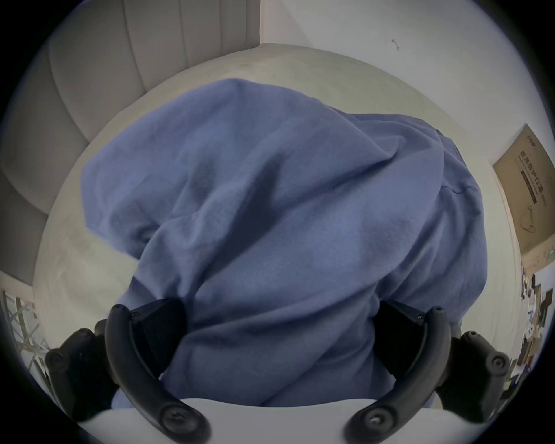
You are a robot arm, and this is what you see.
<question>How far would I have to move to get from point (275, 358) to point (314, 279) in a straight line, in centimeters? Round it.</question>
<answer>4</answer>
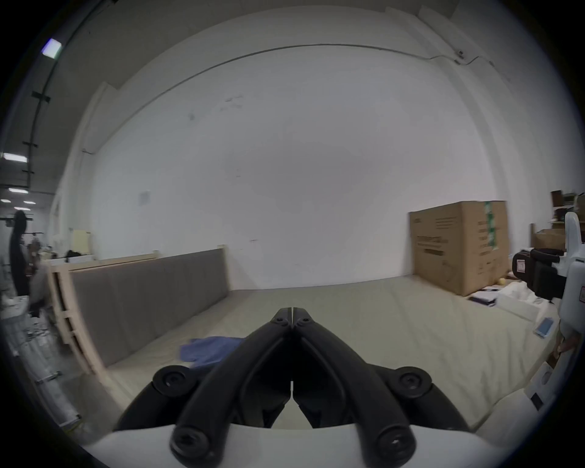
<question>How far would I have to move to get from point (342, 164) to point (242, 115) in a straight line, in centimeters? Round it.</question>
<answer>106</answer>
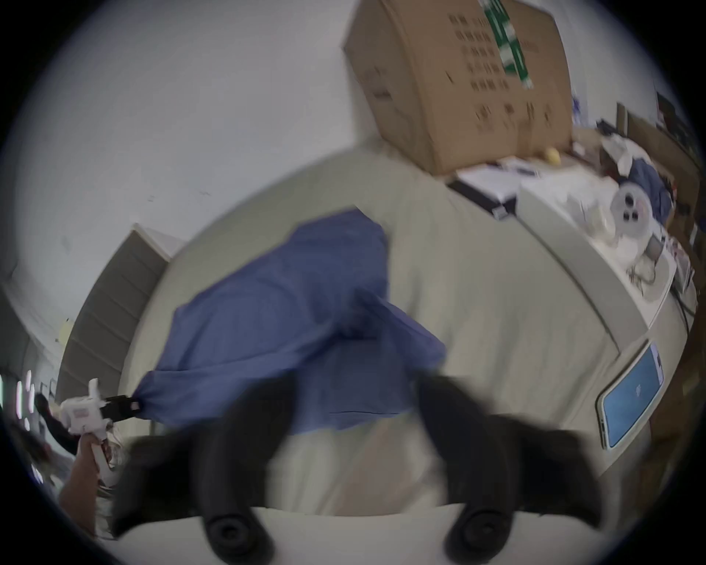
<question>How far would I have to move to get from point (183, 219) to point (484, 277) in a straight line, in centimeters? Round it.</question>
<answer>143</answer>
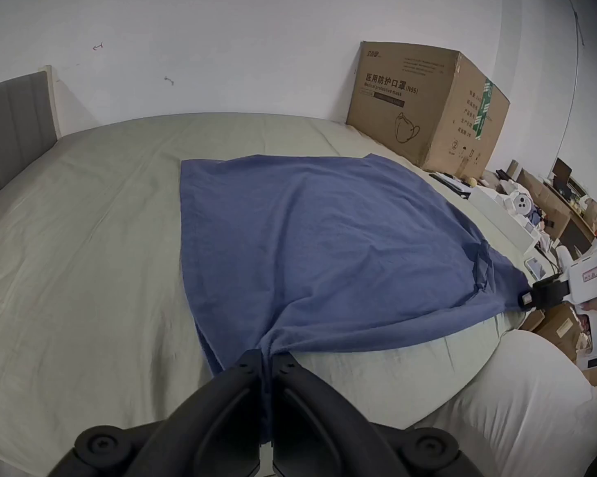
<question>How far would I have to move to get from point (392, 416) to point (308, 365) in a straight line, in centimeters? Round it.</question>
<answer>10</answer>
